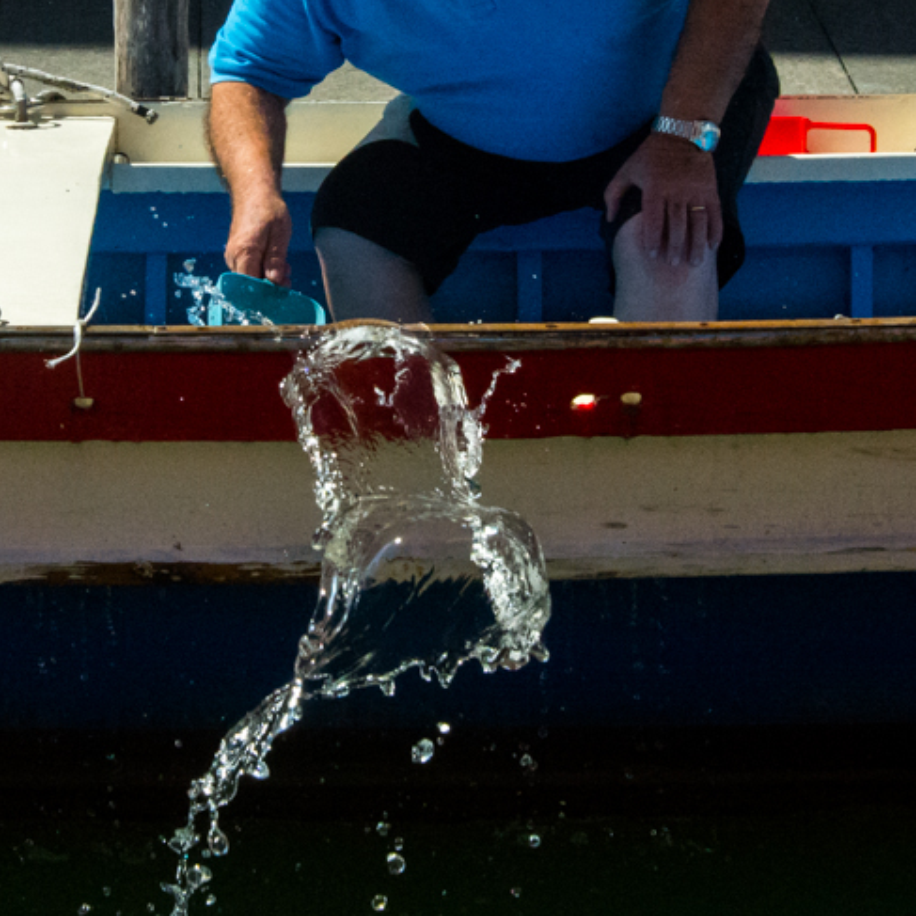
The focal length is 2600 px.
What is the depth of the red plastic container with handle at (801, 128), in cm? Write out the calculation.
Edges: (762, 135), (875, 135)
Actual size: about 21.1 cm
Apparent size = 875 - 762 = 113 px
Distance = focal length * actual size / apparent size = 2600 * 21.1 / 113 = 485.5 cm
